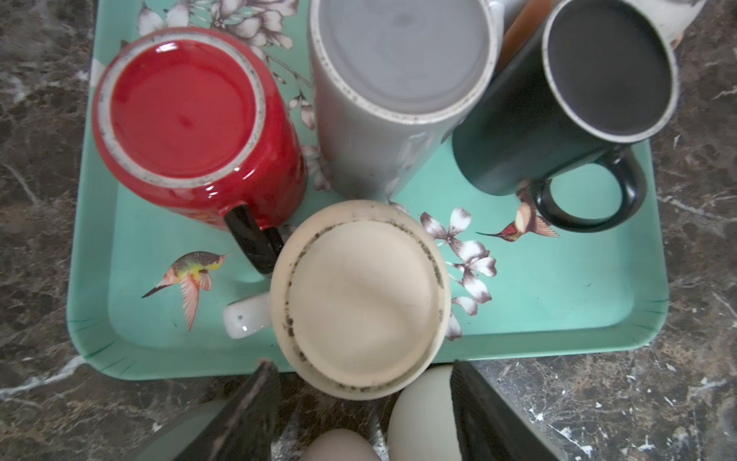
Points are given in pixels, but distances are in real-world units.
The distance of the spot at <445, 220> from the spot at <332, 294> is about 0.139 meters.
The camera sees the spot at <151, 67> at a depth of 0.115 meters.
Checking the spot at <332, 294> against the spot at <445, 220>, the farther from the camera turns out to be the spot at <445, 220>.
From the viewpoint, the spot at <104, 249> is farther than the spot at <436, 41> by approximately 0.077 meters.
Measured from the camera, the farther of the spot at <90, 367> and the spot at <656, 206> is the spot at <656, 206>.
Straight-line distance, the spot at <436, 41> to the spot at <151, 67>: 0.124 meters.
